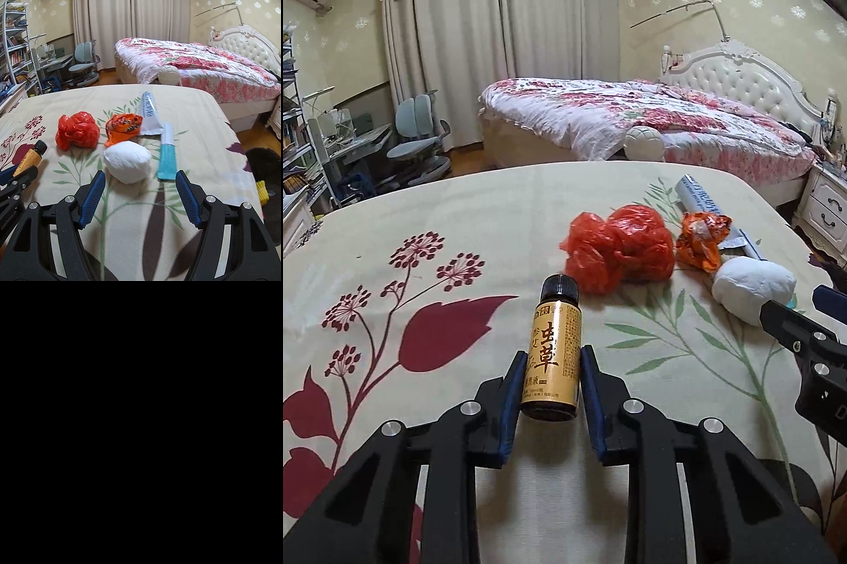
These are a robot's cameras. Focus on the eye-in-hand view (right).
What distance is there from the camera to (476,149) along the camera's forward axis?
2.434 metres

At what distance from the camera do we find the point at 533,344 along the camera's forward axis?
11.2 cm

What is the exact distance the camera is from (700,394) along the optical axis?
123 mm

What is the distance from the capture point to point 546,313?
0.396 feet

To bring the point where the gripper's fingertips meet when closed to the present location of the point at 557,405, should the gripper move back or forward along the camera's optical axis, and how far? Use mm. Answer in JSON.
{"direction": "back", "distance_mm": 37}

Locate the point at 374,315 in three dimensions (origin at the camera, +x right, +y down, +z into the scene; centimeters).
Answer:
(-14.4, 2.4, 16.4)

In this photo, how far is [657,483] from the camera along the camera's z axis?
45 mm

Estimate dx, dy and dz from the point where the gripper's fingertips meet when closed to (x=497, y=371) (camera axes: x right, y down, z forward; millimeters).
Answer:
(-30, 10, 8)

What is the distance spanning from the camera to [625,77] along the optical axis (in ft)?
8.195

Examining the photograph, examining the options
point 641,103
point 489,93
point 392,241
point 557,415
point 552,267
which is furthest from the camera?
point 489,93

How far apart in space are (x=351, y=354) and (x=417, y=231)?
14.7 cm

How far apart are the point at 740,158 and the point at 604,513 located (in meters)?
1.031

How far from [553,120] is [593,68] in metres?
2.556

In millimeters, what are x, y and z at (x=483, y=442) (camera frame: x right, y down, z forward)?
(-23, 45, 62)

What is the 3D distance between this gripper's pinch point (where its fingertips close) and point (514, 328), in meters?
0.038

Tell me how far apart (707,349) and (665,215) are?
150 mm

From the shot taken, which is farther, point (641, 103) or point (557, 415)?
point (641, 103)

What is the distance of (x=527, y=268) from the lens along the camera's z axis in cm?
19.5

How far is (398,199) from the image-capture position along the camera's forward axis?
0.312 metres

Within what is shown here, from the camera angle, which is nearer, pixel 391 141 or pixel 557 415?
pixel 557 415

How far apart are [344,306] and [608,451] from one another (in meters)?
0.232

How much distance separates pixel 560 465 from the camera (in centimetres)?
10.1

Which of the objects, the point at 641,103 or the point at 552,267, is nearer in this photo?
the point at 552,267

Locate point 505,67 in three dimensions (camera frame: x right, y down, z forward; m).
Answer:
(-0.558, -2.162, 1.977)

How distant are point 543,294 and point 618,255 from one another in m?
0.056

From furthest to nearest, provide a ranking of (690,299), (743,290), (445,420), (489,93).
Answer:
(489,93) > (690,299) > (743,290) > (445,420)

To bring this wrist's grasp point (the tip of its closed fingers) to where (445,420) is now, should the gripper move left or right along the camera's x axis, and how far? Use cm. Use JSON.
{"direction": "left", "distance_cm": 2.8}
